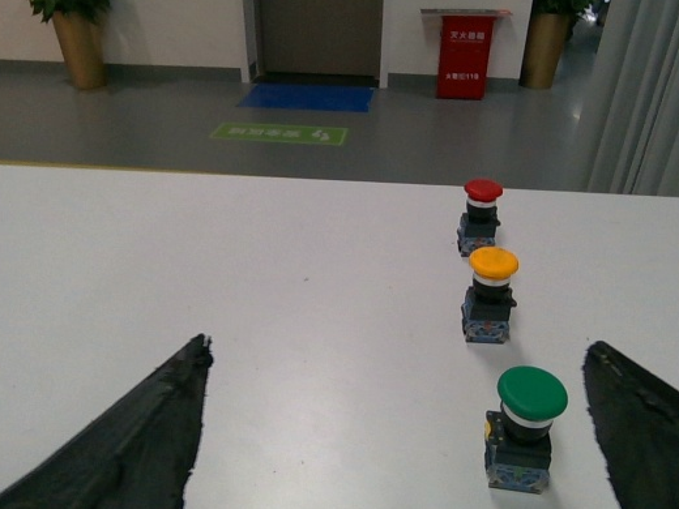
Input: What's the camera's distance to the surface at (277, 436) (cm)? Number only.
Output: 35.2
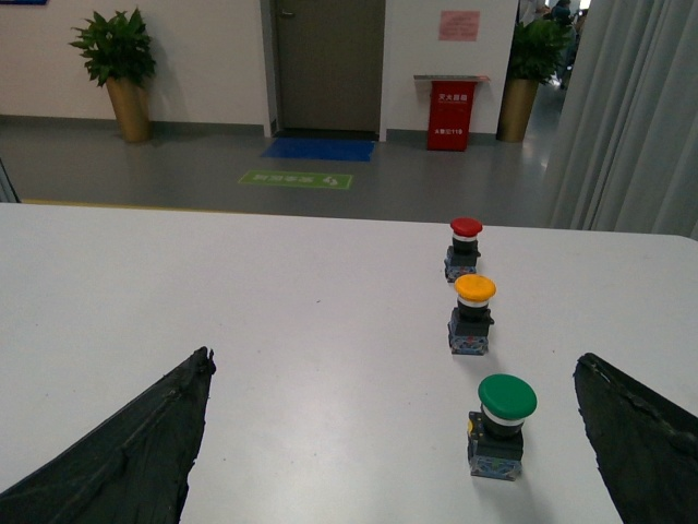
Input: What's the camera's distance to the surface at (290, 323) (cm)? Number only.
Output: 47.1
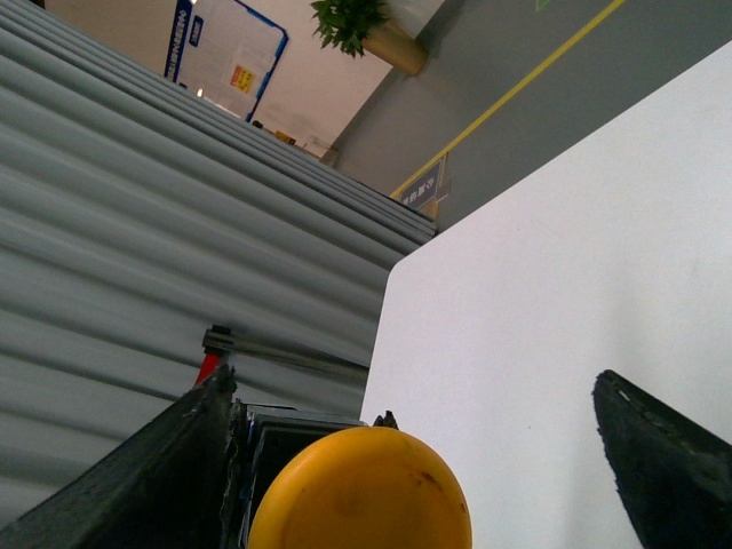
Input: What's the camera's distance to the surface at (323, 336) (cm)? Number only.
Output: 183.2
